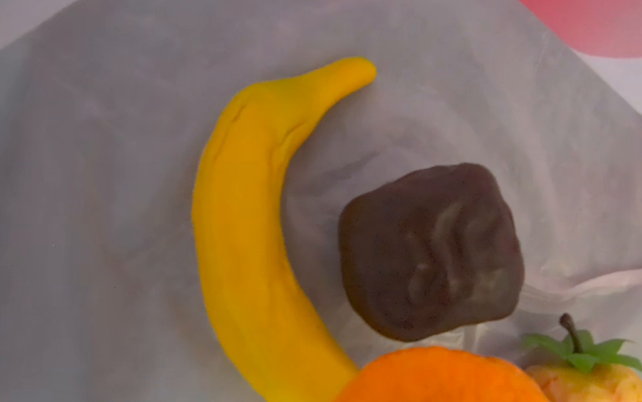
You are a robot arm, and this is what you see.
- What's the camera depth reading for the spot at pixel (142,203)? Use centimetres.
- It's roughly 16.6 centimeters from the lens.
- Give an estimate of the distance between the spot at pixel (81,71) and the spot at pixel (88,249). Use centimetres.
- Just about 5.4 centimeters.
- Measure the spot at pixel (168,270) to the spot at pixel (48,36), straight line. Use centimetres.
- Just about 7.8 centimeters.
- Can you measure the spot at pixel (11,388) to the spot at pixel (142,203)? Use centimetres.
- I get 6.3 centimeters.
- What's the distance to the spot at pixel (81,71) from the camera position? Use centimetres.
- Estimated at 17.0 centimeters.
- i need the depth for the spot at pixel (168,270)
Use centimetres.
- Roughly 16.3 centimeters from the viewpoint.
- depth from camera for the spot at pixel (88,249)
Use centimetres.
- That's 16.1 centimeters.
